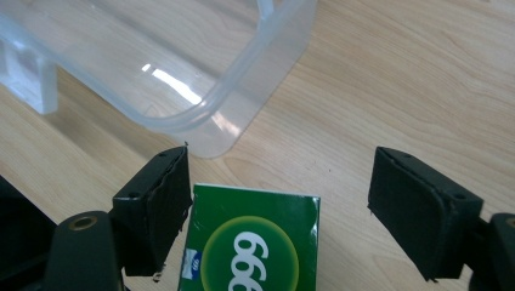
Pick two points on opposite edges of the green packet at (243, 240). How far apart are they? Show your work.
Actual size ≈ 7.3 cm
Opposite edges: (187, 237), (317, 244)
Size in the image = √((317 - 187)² + (244 - 237)²) = 130 px
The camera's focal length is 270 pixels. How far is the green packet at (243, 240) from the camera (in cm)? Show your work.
Distance = focal length · actual size / size in the image = 270 · 7.3 / 130 = 15.2 cm
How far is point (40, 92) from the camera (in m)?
0.196
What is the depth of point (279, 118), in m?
0.248
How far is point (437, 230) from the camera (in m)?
0.066
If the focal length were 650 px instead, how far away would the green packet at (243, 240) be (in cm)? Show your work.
Distance = focal length · actual size / size in the image = 650 · 7.3 / 130 = 36.5 cm
